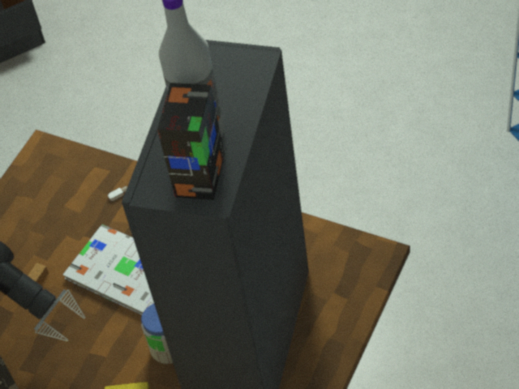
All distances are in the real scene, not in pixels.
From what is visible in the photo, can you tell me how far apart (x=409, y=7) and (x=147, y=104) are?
3.113 feet

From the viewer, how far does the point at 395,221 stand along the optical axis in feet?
11.535

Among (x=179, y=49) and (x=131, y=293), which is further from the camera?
(x=131, y=293)

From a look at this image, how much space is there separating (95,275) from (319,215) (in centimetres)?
111.1

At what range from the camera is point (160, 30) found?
13.475 feet

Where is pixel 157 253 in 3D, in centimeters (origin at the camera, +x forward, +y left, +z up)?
(194.7, 16.6, -9.6)

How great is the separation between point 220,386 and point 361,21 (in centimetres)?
204.0

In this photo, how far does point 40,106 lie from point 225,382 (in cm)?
192.1

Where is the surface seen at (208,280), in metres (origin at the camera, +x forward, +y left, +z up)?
(1.978, 0.084, -0.143)

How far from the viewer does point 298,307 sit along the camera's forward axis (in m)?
2.490

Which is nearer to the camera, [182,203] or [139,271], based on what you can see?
[182,203]

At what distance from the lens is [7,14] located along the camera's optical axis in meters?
3.840

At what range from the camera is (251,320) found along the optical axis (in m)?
2.071

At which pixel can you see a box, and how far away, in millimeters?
(191,140), 1733 millimeters

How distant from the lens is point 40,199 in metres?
2.759

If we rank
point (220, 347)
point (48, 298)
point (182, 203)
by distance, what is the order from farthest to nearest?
point (48, 298) → point (220, 347) → point (182, 203)

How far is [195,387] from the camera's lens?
2.312 meters

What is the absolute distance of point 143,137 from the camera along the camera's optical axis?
3.817 m
